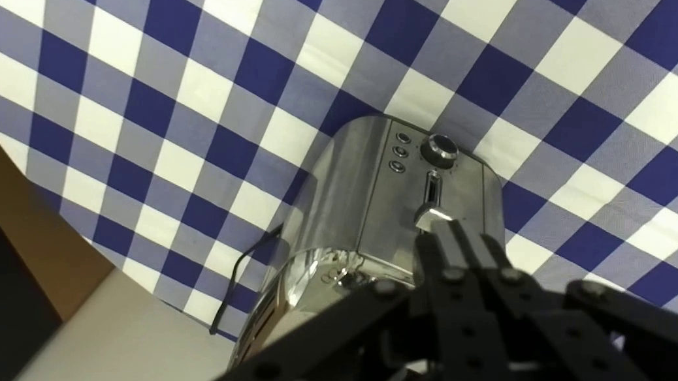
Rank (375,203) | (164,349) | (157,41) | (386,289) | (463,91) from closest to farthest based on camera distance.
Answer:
(386,289)
(375,203)
(463,91)
(157,41)
(164,349)

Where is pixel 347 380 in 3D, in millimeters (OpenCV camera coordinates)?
(2, 41, 103)

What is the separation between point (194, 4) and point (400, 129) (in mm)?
187

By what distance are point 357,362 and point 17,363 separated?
94.9 cm

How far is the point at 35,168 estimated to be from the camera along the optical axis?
50.5 centimetres

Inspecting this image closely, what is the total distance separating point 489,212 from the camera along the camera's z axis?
0.34 meters

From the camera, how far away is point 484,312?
104mm

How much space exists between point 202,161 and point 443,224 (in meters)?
0.34

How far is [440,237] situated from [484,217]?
186 mm

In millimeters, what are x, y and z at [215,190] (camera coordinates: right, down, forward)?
(-120, 0, 472)

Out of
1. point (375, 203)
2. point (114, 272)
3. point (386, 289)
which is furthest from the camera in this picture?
point (114, 272)

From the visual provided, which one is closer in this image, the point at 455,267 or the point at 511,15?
the point at 455,267

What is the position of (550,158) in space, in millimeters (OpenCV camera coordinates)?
(173, -26, 383)

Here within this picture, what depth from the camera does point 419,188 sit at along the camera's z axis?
325 millimetres

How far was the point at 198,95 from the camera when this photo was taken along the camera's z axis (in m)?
0.42

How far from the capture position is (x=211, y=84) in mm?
413

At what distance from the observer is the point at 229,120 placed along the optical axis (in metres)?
0.43

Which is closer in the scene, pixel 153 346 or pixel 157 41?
pixel 157 41

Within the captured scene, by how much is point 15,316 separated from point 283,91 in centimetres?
73.0

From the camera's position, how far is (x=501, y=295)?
0.12 metres

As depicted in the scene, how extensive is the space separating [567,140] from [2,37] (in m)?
0.48

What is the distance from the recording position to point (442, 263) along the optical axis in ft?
0.47

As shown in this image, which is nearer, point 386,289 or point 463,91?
point 386,289
